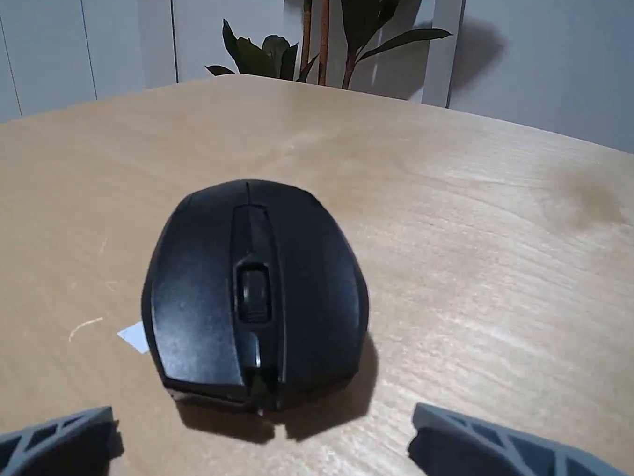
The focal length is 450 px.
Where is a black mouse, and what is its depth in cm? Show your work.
Location: (253, 287)
Edges: (146, 277), (368, 314)
Apparent size = √((368 − 146)² + (314 − 277)²) = 225 px
Physical size ≈ 6.3 cm
Distance = focal length × physical size ÷ apparent size = 450 × 6.3 ÷ 225 = 12.6 cm
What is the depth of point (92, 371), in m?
0.137
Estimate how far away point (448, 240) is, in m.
0.203
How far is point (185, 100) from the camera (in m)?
0.448
